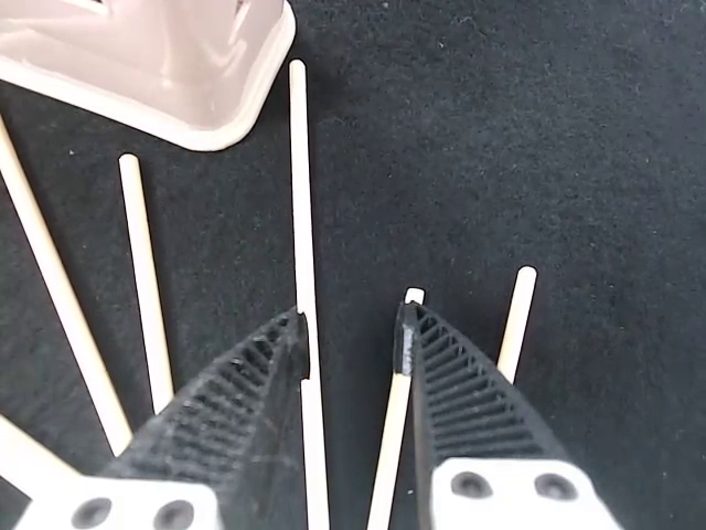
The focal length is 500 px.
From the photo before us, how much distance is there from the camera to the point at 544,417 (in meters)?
0.16

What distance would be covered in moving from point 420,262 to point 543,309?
4.4 centimetres

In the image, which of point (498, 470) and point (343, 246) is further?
point (343, 246)

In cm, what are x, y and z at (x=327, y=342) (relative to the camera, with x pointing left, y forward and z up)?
(0.6, 15.8, -2.7)

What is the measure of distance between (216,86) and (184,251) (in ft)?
0.17

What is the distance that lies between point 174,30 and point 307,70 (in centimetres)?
7.1

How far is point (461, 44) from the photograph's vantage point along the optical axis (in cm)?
19.5

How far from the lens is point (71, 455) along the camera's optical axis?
0.469 feet

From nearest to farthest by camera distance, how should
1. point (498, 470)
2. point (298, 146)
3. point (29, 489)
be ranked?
1. point (498, 470)
2. point (29, 489)
3. point (298, 146)

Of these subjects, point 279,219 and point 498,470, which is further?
point 279,219

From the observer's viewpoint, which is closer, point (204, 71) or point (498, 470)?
point (498, 470)

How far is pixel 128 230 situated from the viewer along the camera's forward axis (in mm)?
163

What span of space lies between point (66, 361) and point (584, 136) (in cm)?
19.2

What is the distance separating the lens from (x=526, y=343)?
16.4 centimetres

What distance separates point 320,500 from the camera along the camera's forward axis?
146 mm

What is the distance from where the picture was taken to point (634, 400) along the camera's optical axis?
162 millimetres

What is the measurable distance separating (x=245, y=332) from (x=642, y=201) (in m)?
0.15

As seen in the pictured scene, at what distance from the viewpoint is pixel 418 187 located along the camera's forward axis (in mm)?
177

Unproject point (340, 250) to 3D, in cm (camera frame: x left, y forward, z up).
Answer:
(0.2, 16.8, 0.3)

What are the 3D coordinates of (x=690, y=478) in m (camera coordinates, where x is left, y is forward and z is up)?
(-0.109, 0.157, -0.069)

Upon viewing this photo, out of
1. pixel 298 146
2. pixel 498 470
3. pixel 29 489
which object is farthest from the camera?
pixel 298 146

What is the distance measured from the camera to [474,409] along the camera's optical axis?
0.10m
